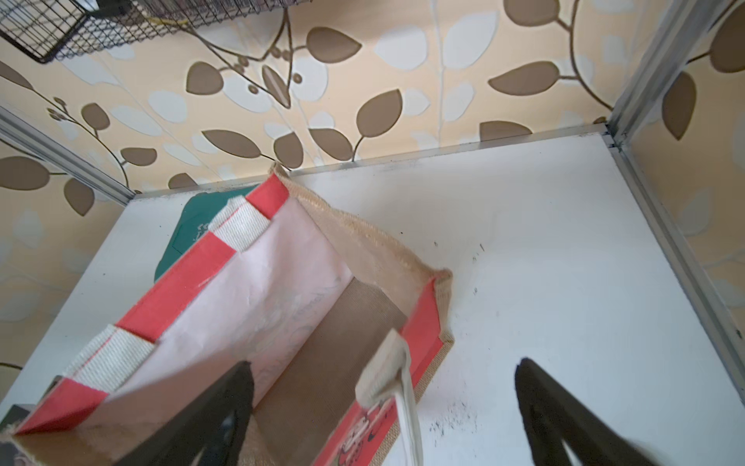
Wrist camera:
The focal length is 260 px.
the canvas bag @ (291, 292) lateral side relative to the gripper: left
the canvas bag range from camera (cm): 33
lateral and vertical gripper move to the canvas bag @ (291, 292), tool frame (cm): left: 11, then down: 12
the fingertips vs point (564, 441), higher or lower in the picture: higher
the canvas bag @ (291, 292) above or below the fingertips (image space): above
